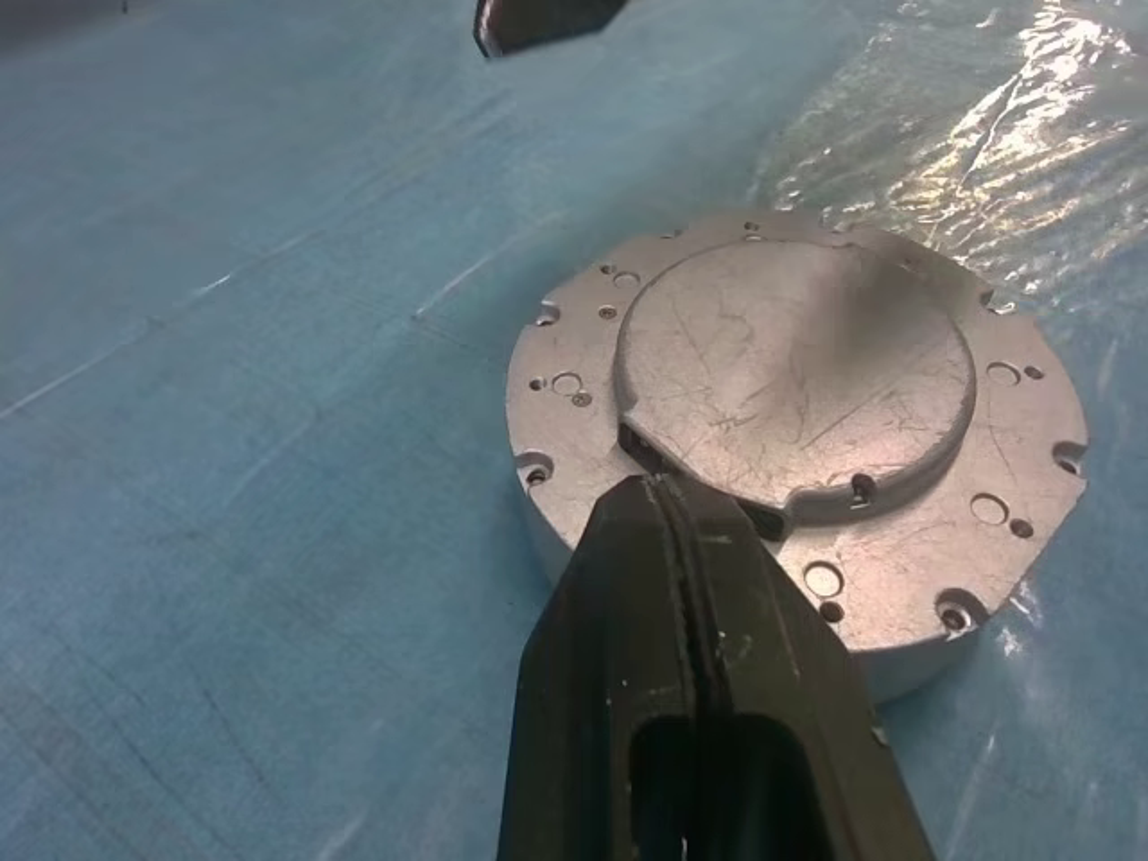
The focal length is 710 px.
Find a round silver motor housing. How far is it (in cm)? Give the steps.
Pixel: (843, 381)
Edges: (525, 332), (1054, 530)
Span in pixels = √((1054 − 525)² + (530 − 332)²) = 565 px
Physical span ≈ 9.4 cm
Depth = focal length × physical span / span in pixels = 710 × 9.4 / 565 = 11.8 cm
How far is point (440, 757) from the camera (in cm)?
11.8
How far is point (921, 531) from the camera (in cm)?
10.6
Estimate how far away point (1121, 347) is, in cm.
18.1
